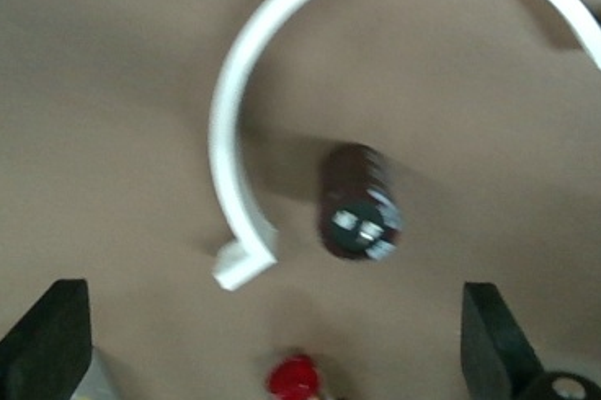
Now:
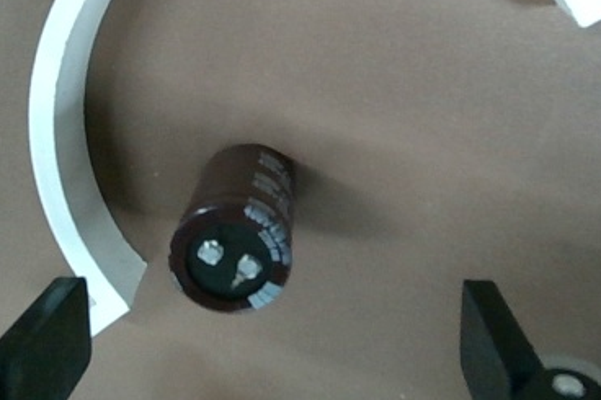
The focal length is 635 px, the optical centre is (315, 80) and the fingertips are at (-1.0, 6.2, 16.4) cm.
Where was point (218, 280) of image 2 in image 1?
[347, 239]
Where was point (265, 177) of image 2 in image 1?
[374, 168]
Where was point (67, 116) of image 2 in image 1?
[233, 128]
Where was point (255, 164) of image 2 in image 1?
[364, 159]
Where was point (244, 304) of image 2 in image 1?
[363, 255]
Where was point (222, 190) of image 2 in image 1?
[346, 177]
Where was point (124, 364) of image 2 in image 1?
[249, 305]
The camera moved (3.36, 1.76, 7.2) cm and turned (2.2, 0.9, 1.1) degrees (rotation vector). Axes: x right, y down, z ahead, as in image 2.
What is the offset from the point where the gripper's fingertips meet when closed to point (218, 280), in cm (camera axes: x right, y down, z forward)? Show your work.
Same point in image 1: (347, 239)
Lens distortion: small
Without the rotation = (347, 239) rotated by (-2.2, -0.9, -1.1) degrees = (341, 264)
Parallax in x = 341 - 218 = 123 px
Pixels from centre = 341 - 315 = 26 px
Depth = (focal length * move right - pixels from centre * move ahead) / parallax = (635 * 3.36 - 26 * 7.2) / 123 = (2133.6 - 187.2) / 123 = 1946.4 / 123 = 15.8 cm
Right of the camera = (x - centre x) * depth / focal length = (218 - 315) * 15.8 / 635 = -2.4 cm
Down from the camera = (y - centre y) * depth / focal length = (280 - 80) * 15.8 / 635 = 5.0 cm
From the fingertips = (right, down, depth) - fingertips = (-2.4, 5.0, 15.8) - (-1.0, 6.2, 16.4) = (-1.4, -1.2, -0.6) cm
Between the fingers? maybe
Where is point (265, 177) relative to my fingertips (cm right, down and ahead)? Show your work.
Same point in image 1: (374, 168)
Lens distortion: small
Without the rotation = (374, 168) rotated by (-2.2, -0.9, -1.1) degrees = (366, 192)
Parallax in x = 366 - 265 = 101 px
Pixels from centre = 366 - 315 = 51 px
Depth = (focal length * move right - pixels from centre * move ahead) / parallax = (635 * 3.36 - 51 * 7.2) / 101 = (2133.6 - 367.2) / 101 = 1766.4 / 101 = 17.5 cm
Right of the camera = (x - centre x) * depth / focal length = (265 - 315) * 17.5 / 635 = -1.4 cm
Down from the camera = (y - centre y) * depth / focal length = (177 - 80) * 17.5 / 635 = 2.7 cm
From the fingertips = (right, down, depth) - fingertips = (-1.4, 2.7, 17.5) - (-1.0, 6.2, 16.4) = (-0.4, -3.5, 1.1) cm
Between the fingers? no
